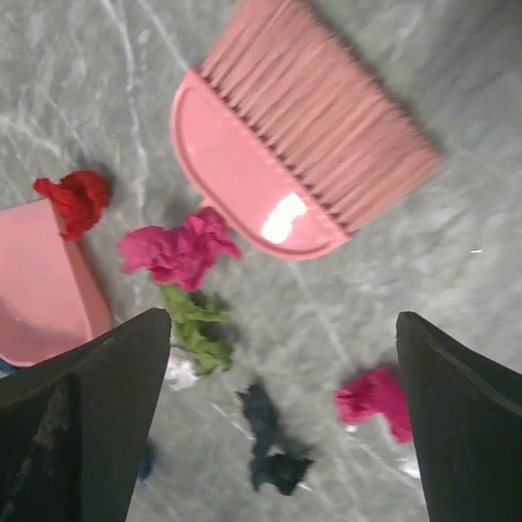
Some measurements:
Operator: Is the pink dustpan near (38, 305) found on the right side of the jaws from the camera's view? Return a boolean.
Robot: false
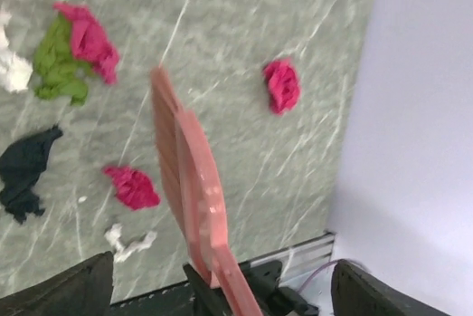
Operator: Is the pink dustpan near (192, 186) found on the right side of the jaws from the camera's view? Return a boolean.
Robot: false
